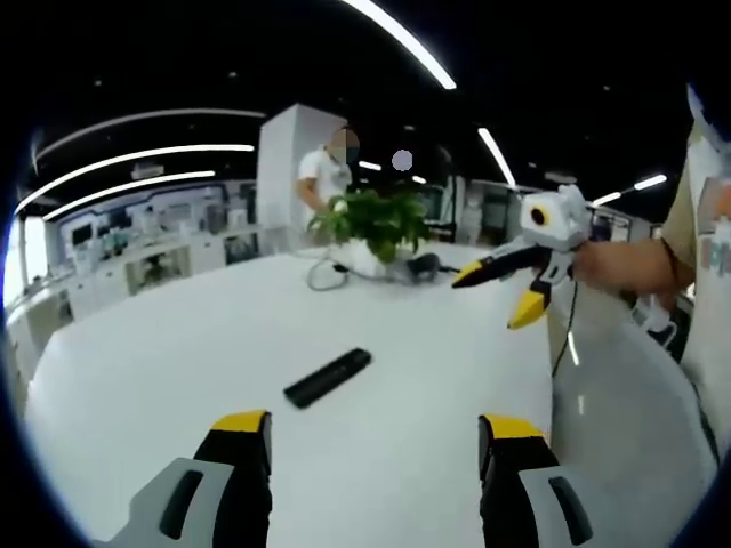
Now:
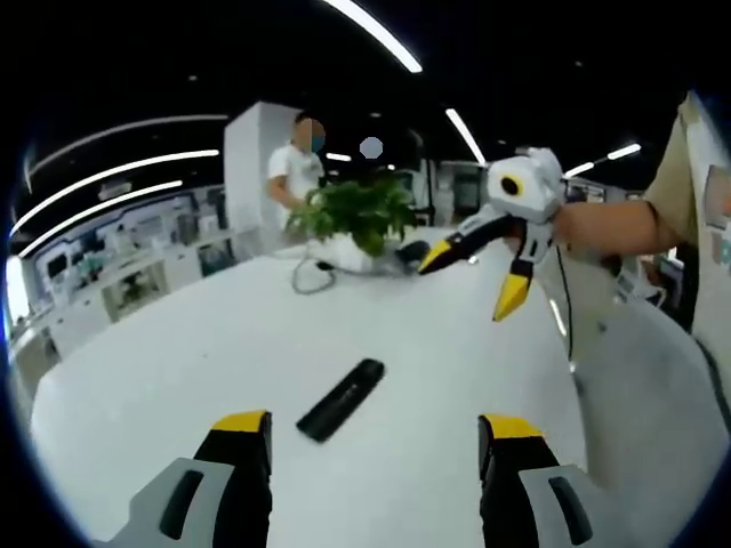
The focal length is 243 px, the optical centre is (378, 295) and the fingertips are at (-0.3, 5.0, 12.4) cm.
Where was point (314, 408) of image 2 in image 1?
[303, 380]
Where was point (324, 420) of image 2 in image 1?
[310, 391]
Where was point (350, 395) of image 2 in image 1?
[337, 374]
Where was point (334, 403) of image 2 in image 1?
[321, 378]
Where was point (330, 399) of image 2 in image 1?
[318, 375]
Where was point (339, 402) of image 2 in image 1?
[326, 378]
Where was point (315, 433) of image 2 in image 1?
[299, 400]
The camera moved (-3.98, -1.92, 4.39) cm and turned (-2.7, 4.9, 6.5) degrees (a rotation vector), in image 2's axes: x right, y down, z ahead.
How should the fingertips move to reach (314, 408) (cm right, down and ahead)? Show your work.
Same point in image 1: (303, 380)
Lens distortion: too large to triangulate
Depth by eye: about 26.0 cm
Right of the camera: about -7.6 cm
Down from the camera: about 13.4 cm
From the fingertips = (right, down, depth) - fingertips = (-7.6, 13.4, 26.0) - (-0.3, 5.0, 12.4) = (-7.3, 8.4, 13.6) cm
Is that point where the fingertips would close? no
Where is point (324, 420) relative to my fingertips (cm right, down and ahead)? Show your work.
Same point in image 1: (310, 391)
Lens distortion: too large to triangulate
Depth by eye: about 24.3 cm
Right of the camera: about -6.1 cm
Down from the camera: about 14.1 cm
From the fingertips = (right, down, depth) - fingertips = (-6.1, 14.1, 24.3) - (-0.3, 5.0, 12.4) = (-5.8, 9.1, 11.9) cm
Is that point where the fingertips would close? no
